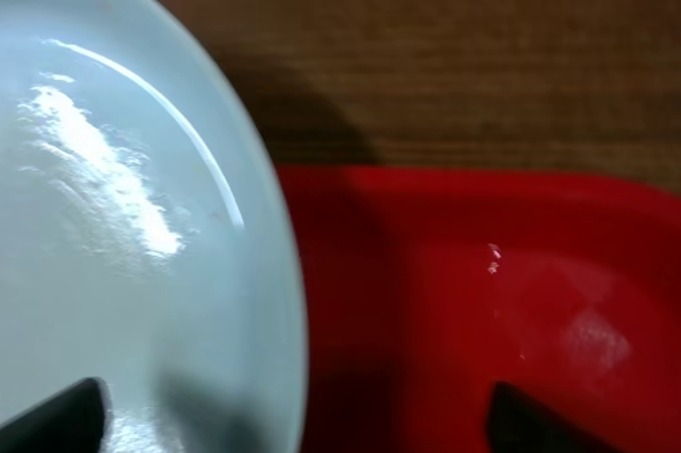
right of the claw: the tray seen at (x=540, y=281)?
Yes

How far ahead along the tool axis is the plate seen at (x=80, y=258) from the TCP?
3.5 centimeters

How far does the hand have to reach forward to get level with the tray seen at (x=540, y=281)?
2.2 centimeters

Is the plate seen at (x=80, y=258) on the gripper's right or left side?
Left

